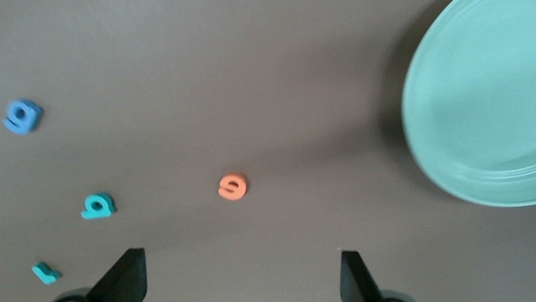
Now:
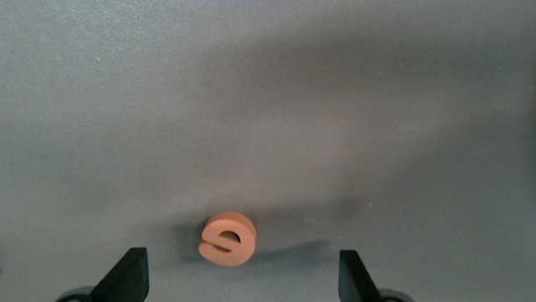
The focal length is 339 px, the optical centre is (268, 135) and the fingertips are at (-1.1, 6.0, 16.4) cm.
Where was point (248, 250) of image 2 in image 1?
[243, 191]
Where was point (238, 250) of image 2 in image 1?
[237, 190]
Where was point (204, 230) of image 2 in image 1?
[220, 181]
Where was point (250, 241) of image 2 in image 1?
[243, 186]
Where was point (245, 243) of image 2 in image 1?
[241, 187]
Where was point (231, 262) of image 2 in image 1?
[235, 197]
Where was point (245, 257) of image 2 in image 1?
[241, 194]
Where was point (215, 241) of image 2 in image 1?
[226, 186]
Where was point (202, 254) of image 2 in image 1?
[220, 193]
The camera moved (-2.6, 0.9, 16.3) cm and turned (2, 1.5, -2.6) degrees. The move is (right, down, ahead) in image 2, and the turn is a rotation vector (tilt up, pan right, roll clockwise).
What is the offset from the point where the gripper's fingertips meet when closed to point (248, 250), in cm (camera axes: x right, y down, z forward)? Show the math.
Same point in image 1: (243, 191)
Lens distortion: small
With the camera's turn undone = (243, 191) rotated by (-2, -1.5, 2.6) degrees = (231, 202)
Parallax in y = 202 - 250 = -48 px
Pixels from centre = 202 - 135 = 67 px
Depth = (focal length * move down - pixels from centre * move ahead) / parallax = (339 * 0.9 - 67 * 16.3) / (-48) = (305.1 - 1092.1) / (-48) = -787 / (-48) = 16.4 cm
Right of the camera = (x - centre x) * depth / focal length = (248 - 268) * 16.4 / 339 = -1.0 cm
Down from the camera = (y - centre y) * depth / focal length = (250 - 135) * 16.4 / 339 = 5.6 cm
Offset = (right, down, depth) - fingertips = (-1.0, 5.6, 16.4) - (-1.1, 6.0, 16.4) = (0.1, -0.4, 0.0) cm
If I closed now, would that point be between the fingertips? yes
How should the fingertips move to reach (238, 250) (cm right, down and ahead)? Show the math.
Same point in image 1: (237, 190)
Lens distortion: small
With the camera's turn undone = (237, 190) rotated by (-2, -1.5, 2.6) degrees = (225, 201)
Parallax in y = 201 - 250 = -49 px
Pixels from centre = 201 - 135 = 66 px
Depth = (focal length * move down - pixels from centre * move ahead) / parallax = (339 * 0.9 - 66 * 16.3) / (-49) = (305.1 - 1075.8) / (-49) = -770.7 / (-49) = 15.7 cm
Right of the camera = (x - centre x) * depth / focal length = (238 - 268) * 15.7 / 339 = -1.4 cm
Down from the camera = (y - centre y) * depth / focal length = (250 - 135) * 15.7 / 339 = 5.3 cm
Offset = (right, down, depth) - fingertips = (-1.4, 5.3, 15.7) - (-1.1, 6.0, 16.4) = (-0.3, -0.7, -0.7) cm
If I closed now, would that point be between the fingertips? yes
